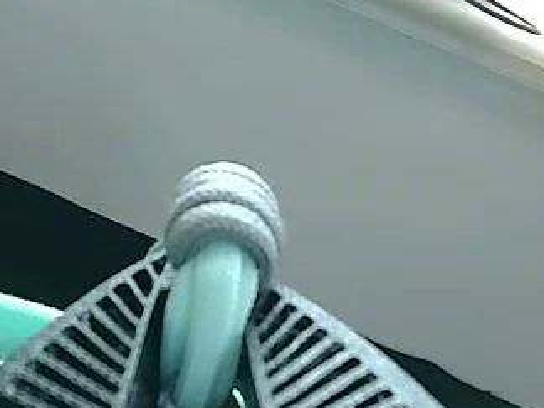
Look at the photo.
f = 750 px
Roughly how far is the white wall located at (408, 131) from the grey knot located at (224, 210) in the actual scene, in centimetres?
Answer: 36 cm
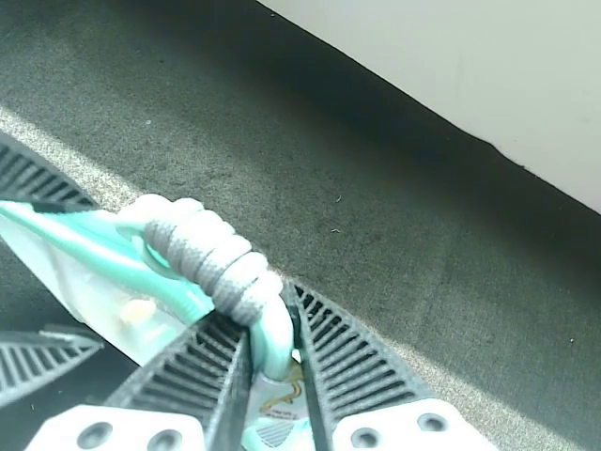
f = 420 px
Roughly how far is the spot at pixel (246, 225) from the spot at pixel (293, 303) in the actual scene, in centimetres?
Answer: 25 cm
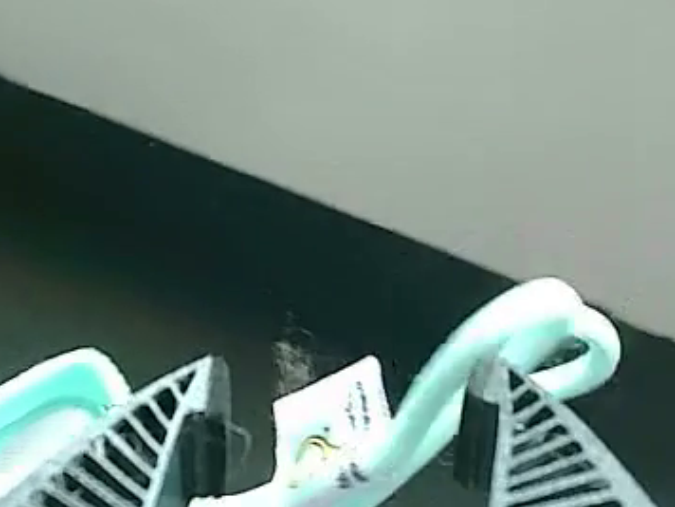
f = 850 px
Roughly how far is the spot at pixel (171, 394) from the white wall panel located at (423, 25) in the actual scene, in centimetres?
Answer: 29 cm
